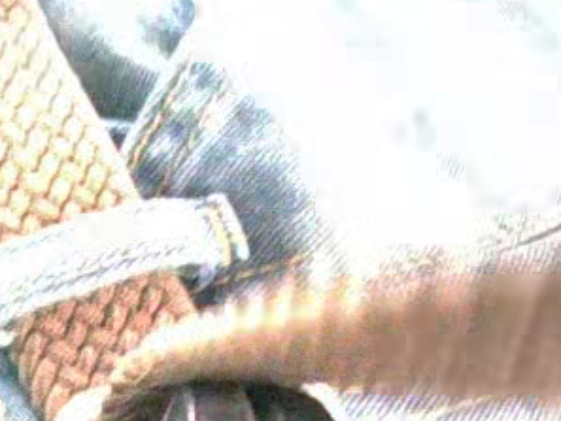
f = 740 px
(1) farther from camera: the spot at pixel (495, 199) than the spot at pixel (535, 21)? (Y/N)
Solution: N
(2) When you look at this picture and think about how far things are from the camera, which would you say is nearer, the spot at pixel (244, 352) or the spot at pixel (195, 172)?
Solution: spot at pixel (244, 352)
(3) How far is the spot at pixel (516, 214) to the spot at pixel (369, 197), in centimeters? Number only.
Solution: 2.7
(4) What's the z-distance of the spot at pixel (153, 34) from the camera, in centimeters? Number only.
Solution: 14.6
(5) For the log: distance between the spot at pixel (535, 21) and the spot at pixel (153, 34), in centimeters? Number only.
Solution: 8.8
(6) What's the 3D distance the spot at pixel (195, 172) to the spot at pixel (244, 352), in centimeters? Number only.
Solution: 5.5
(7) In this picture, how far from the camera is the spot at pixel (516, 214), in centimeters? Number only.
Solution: 13.6
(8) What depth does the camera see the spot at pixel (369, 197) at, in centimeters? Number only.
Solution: 13.1
